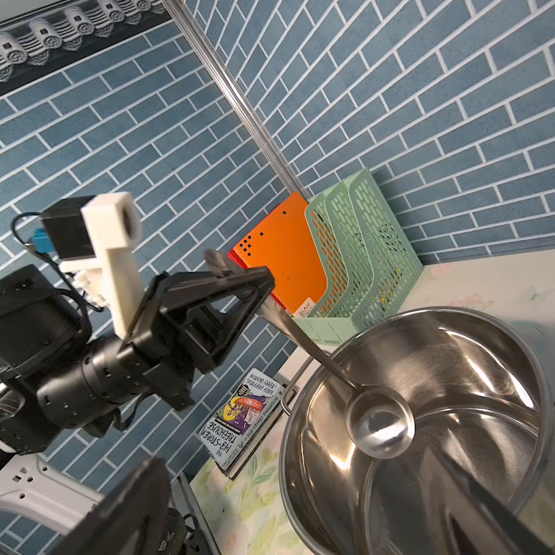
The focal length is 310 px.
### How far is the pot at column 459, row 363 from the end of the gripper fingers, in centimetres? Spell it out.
thirty-seven centimetres

